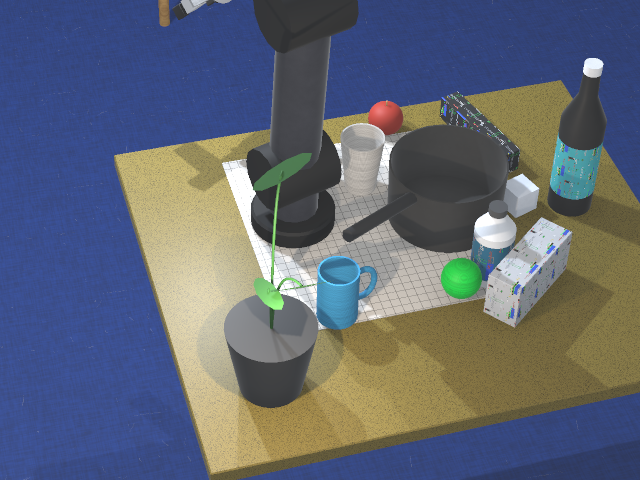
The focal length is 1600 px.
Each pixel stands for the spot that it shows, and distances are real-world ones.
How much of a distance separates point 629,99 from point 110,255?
142.9cm

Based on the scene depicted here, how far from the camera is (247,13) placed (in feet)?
14.413

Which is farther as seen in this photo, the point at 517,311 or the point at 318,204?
the point at 318,204

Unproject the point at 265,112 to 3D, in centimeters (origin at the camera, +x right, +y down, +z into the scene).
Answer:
(-13.9, -32.6, 408.7)

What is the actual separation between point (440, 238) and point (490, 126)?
0.297 metres

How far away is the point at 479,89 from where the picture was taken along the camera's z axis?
417.6 centimetres

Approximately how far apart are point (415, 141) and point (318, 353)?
44.9 centimetres

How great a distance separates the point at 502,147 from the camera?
2804 millimetres

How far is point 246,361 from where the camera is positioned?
2.336m

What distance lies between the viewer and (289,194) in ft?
8.487

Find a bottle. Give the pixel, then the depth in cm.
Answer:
(492,238), 254.3 cm

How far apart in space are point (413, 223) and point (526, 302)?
0.239m

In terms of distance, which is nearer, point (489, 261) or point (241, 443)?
point (241, 443)

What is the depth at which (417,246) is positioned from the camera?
2682 millimetres

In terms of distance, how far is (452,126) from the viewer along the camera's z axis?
273.4 cm

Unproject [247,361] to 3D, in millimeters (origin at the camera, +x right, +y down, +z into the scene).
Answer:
(-106, 177, 2334)

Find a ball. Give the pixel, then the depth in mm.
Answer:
(461, 278), 2551 mm

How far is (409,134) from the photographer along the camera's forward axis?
2.717 metres

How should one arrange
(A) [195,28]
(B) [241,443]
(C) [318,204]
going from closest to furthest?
1. (B) [241,443]
2. (C) [318,204]
3. (A) [195,28]
